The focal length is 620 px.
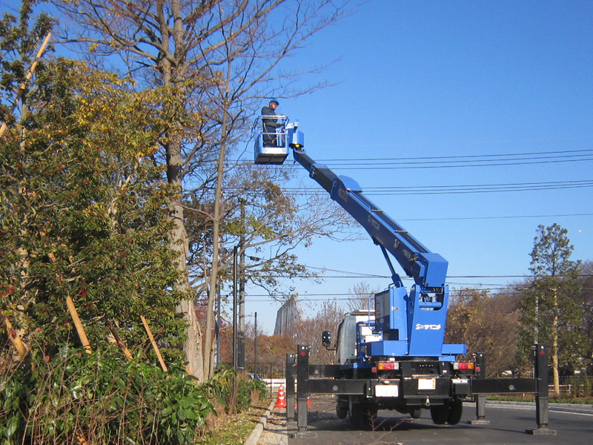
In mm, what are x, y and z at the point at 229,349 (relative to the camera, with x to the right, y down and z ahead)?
(-4400, 8338, 40500)

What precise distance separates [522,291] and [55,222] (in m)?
27.0

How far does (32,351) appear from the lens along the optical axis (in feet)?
24.4

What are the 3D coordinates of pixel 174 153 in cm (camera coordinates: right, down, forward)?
(-340, -193, 1723)

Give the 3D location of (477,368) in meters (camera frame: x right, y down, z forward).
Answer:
(3.55, 2.87, 12.09)

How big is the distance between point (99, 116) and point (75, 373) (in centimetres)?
710

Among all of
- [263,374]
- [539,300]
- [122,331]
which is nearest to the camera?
[122,331]

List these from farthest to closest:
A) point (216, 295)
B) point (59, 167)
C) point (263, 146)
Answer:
1. point (216, 295)
2. point (263, 146)
3. point (59, 167)

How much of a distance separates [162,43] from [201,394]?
1248cm

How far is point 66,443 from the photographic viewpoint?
674 cm

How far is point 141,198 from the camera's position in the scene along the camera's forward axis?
40.1 feet

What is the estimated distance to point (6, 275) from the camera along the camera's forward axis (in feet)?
25.8

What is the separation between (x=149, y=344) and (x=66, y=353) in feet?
12.5

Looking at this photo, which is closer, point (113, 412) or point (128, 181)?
point (113, 412)

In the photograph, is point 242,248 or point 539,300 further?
point 539,300

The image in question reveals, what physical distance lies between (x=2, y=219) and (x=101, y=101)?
584 centimetres

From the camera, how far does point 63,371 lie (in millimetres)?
6637

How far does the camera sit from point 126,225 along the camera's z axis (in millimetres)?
11945

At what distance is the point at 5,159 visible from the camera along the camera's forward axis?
841 cm

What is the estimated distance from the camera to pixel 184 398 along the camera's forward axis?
24.0 ft

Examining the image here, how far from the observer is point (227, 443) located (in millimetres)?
9312

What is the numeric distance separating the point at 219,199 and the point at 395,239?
18.4 ft

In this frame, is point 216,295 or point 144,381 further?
point 216,295
